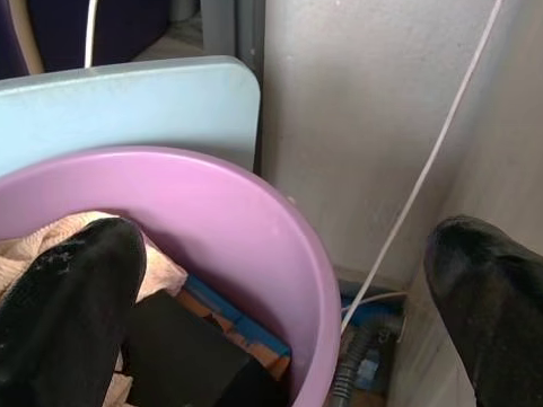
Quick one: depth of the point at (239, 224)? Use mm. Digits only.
409
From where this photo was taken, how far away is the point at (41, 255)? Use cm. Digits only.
7.6
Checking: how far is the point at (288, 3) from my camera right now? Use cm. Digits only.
68.6
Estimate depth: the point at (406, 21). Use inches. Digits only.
26.1
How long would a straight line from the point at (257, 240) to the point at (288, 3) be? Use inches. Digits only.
17.3
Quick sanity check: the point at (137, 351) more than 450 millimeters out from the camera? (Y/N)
N.
